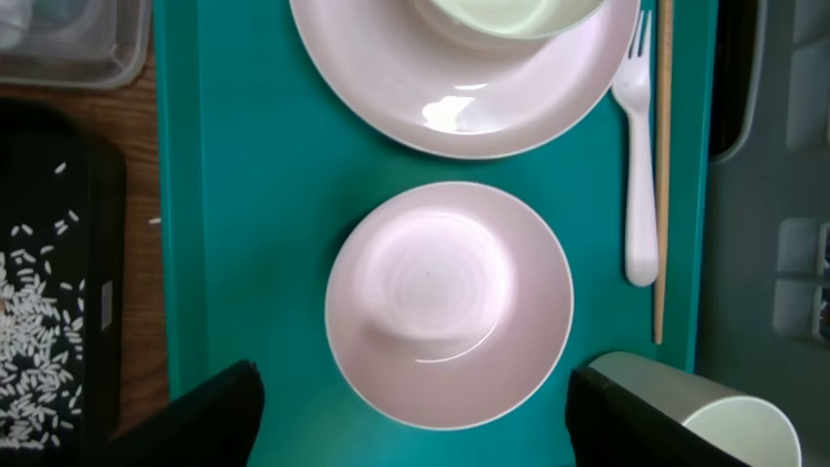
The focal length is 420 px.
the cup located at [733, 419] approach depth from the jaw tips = 0.061 m
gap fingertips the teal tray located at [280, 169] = 0.166 m
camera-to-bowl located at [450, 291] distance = 0.242 m
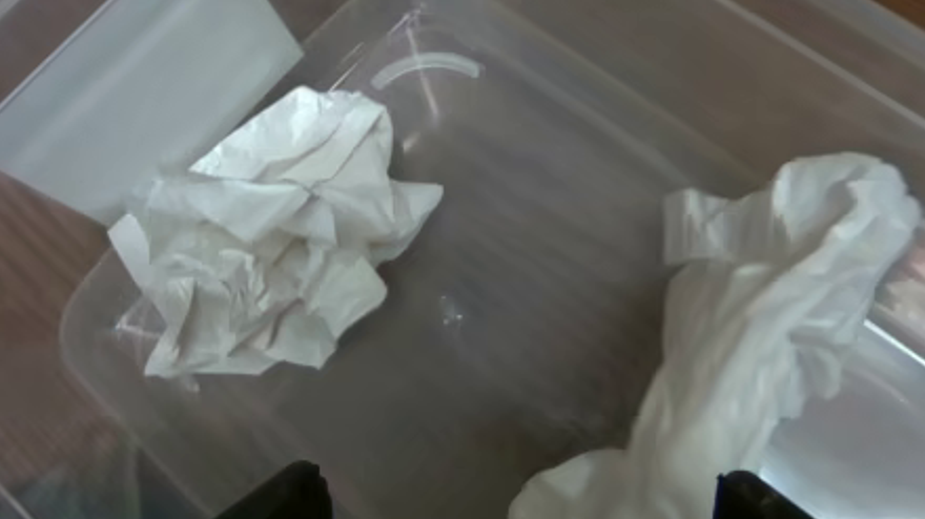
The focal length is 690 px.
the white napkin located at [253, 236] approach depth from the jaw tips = 0.072 m
